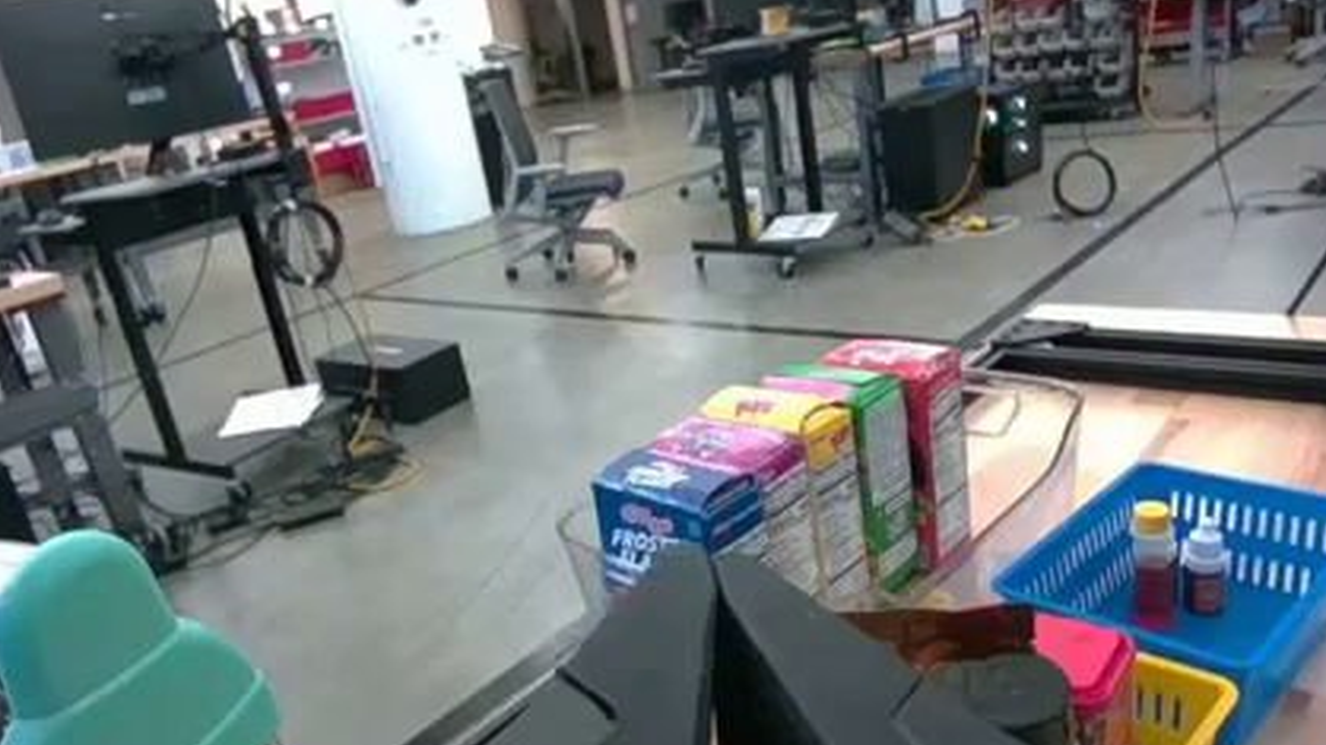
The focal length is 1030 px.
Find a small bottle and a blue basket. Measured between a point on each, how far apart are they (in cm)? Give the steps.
Small bottle: at (1210, 543), depth ≈ 48.5 cm
Blue basket: at (1292, 531), depth ≈ 47.8 cm
Offset across the image ≈ 3.6 cm
Depth offset = 48.5 − 47.8 = 0.7 cm
Straight-line distance = √(offset across the image² + depth offset²) = √(3.6² + 0.7²) = 3.7 cm
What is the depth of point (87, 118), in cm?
143.7
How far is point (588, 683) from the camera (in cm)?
7.4
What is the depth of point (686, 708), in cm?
7.0
